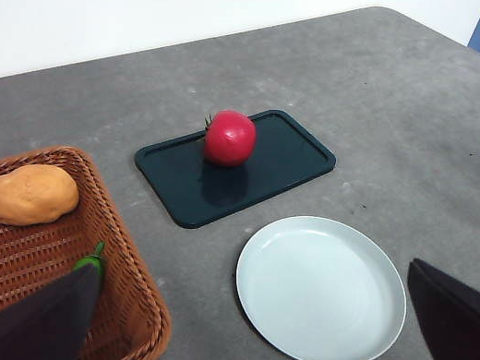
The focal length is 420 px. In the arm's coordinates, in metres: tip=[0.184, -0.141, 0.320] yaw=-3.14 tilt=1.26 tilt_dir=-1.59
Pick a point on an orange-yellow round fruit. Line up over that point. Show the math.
Orange-yellow round fruit: pixel (31, 194)
Spot straight below the gripper: below the picture
Gap right in the picture ~ -0.219 m
Gap up in the picture ~ 0.253 m
Picture right, in the arm's axes = (cos(yaw), sin(yaw)) = (cos(-3.14), sin(-3.14)) = (-1.000, -0.002)
Picture up, in the arm's axes = (-sin(yaw), cos(yaw)) = (0.002, -1.000)
Move = gap right * picture right + gap up * picture up = -0.219 * (-1.000, -0.002) + 0.253 * (0.002, -1.000) = (0.220, -0.253) m
Target = tip + move = (0.184, -0.141) + (0.220, -0.253) = (0.404, -0.394) m
Length of the move = sqrt(0.220**2 + (-0.253)**2) = 0.335 m
Lined up to begin with (within 0.02 m)? 0.335 >= 0.02, so no
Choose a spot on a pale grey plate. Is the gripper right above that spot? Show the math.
Pale grey plate: pixel (321, 291)
Spot straight below the gripper: below the picture
Gap right in the picture ~ 0.096 m
Gap up in the picture ~ 0.209 m
Picture right, in the arm's axes = (cos(yaw), sin(yaw)) = (cos(-3.14), sin(-3.14)) = (-1.000, -0.002)
Picture up, in the arm's axes = (-sin(yaw), cos(yaw)) = (0.002, -1.000)
Move = gap right * picture right + gap up * picture up = 0.096 * (-1.000, -0.002) + 0.209 * (0.002, -1.000) = (-0.096, -0.209) m
Target = tip + move = (0.184, -0.141) + (-0.096, -0.209) = (0.088, -0.350) m
Length of the move = sqrt((-0.096)**2 + (-0.209)**2) = 0.230 m
Lined up (within 0.02 m)? 0.230 >= 0.02, so no
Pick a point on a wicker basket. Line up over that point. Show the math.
Wicker basket: pixel (129, 301)
Spot straight below the gripper: below the picture
Gap right in the picture ~ -0.099 m
Gap up in the picture ~ 0.157 m
Picture right, in the arm's axes = (cos(yaw), sin(yaw)) = (cos(-3.14), sin(-3.14)) = (-1.000, -0.002)
Picture up, in the arm's axes = (-sin(yaw), cos(yaw)) = (0.002, -1.000)
Move = gap right * picture right + gap up * picture up = -0.099 * (-1.000, -0.002) + 0.157 * (0.002, -1.000) = (0.099, -0.157) m
Target = tip + move = (0.184, -0.141) + (0.099, -0.157) = (0.283, -0.298) m
Length of the move = sqrt(0.099**2 + (-0.157)**2) = 0.186 m
Lined up to begin with (within 0.02 m)? 0.186 >= 0.02, so no
